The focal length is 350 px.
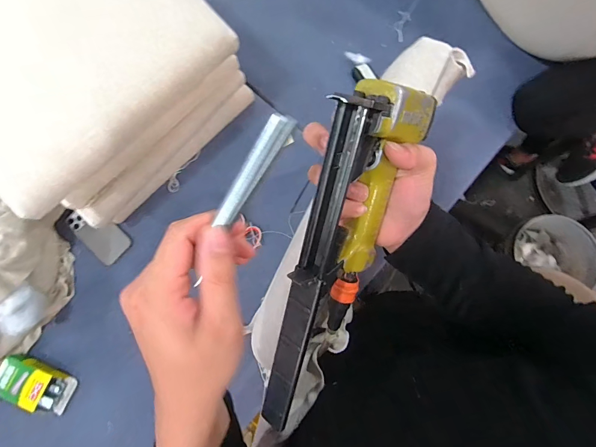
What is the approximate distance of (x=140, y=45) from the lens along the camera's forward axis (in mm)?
563

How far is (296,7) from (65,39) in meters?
0.562

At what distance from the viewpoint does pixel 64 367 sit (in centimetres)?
79.3

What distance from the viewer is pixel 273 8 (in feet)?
2.945

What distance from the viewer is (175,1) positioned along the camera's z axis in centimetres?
56.5

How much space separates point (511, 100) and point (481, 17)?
11.26 inches

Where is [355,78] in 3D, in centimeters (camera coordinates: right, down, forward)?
(15.1, -37.7, 89.9)

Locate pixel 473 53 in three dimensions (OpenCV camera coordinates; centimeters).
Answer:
(45.3, -44.1, 88.4)

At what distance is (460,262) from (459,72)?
9.11 inches

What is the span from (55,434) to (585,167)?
5.038 ft

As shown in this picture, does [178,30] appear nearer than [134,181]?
Yes

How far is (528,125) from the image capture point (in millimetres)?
1090

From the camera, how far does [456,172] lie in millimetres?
858

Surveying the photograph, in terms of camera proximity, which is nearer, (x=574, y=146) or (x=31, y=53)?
(x=31, y=53)

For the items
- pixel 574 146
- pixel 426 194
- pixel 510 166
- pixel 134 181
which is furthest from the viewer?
pixel 510 166

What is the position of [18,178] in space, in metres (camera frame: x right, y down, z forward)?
(-0.416, -0.067, 0.535)

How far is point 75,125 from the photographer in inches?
21.16

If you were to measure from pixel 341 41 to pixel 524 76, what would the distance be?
46.4cm

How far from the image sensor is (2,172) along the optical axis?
1.750 feet

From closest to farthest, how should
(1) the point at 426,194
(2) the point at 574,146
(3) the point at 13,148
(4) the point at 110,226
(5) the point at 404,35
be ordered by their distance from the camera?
(1) the point at 426,194 < (3) the point at 13,148 < (4) the point at 110,226 < (5) the point at 404,35 < (2) the point at 574,146

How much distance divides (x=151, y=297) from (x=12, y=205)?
49.1 centimetres

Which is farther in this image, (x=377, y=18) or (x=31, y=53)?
(x=377, y=18)

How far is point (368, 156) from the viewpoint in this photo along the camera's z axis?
0.274 metres
